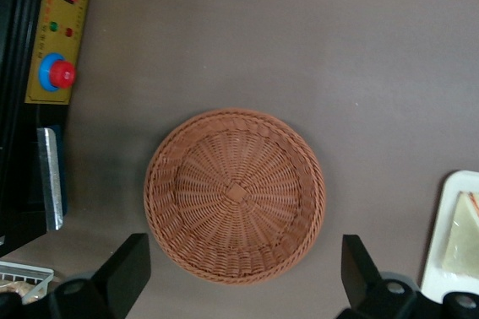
distance, fingertips to the basket at (235, 186) ... 15.9 in
